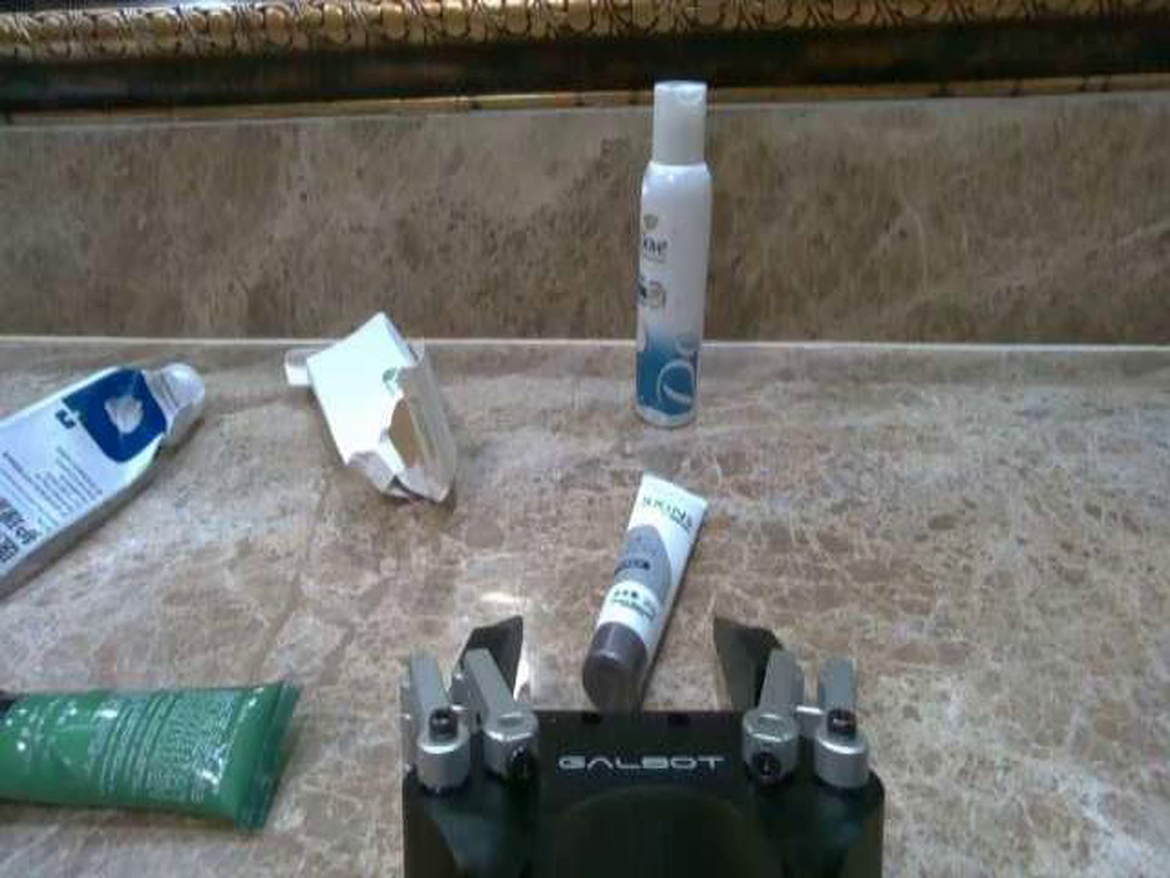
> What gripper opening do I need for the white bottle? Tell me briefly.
Approximately 3.6 cm.
